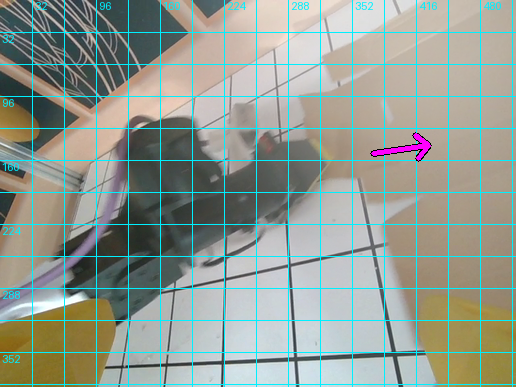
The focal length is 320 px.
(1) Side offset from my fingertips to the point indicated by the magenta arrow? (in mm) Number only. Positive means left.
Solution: -178
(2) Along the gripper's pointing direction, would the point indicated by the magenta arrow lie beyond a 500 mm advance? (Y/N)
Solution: N.
